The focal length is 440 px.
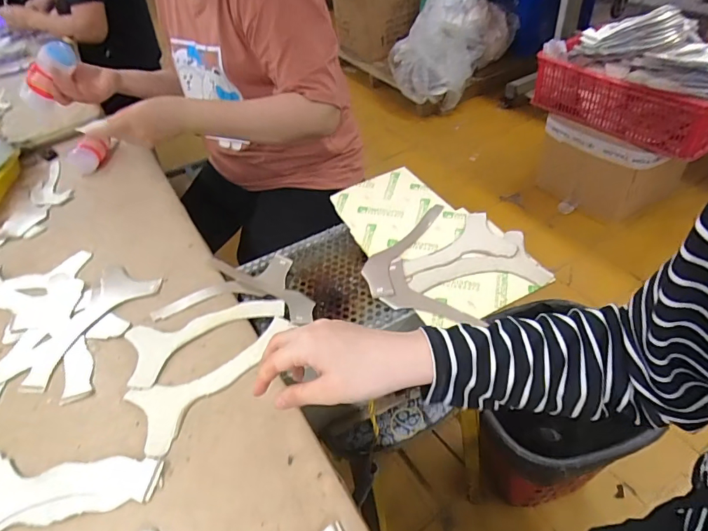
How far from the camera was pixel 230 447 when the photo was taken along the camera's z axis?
0.413m

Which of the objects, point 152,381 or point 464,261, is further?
point 464,261

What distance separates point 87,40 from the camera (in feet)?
4.358

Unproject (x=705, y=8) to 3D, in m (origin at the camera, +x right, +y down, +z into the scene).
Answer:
(1.370, -1.004, 1.711)

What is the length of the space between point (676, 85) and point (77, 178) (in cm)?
147.9

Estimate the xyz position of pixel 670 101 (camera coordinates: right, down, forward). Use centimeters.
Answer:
(87.7, -45.6, 121.7)

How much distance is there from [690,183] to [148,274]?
5.741 ft

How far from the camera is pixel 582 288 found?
1444 millimetres

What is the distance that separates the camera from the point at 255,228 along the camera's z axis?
0.976 m

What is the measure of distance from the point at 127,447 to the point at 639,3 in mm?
2169

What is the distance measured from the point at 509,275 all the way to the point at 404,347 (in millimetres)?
261

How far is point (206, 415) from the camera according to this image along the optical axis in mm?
442

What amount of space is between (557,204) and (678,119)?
1.695 feet

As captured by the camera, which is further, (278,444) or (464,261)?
(464,261)

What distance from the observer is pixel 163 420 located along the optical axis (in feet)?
1.459

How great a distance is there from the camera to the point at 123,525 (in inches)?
14.90

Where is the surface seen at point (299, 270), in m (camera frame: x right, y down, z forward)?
(-0.075, 0.006, 0.605)

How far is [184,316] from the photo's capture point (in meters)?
0.539

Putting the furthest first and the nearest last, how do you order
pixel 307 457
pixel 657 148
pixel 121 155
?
pixel 657 148
pixel 121 155
pixel 307 457

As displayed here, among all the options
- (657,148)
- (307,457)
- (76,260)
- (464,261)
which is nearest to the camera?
(307,457)

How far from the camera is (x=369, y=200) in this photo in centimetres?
68.0

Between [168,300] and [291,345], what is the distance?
281 millimetres

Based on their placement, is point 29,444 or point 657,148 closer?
point 29,444
